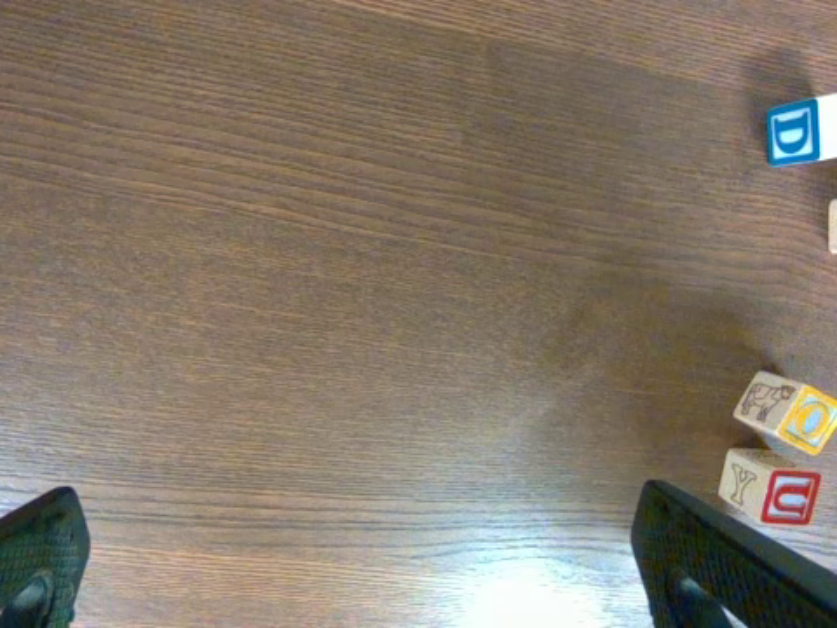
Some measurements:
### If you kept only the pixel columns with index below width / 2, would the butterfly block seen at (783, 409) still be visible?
No

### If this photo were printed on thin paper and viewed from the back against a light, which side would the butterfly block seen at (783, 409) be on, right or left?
Left

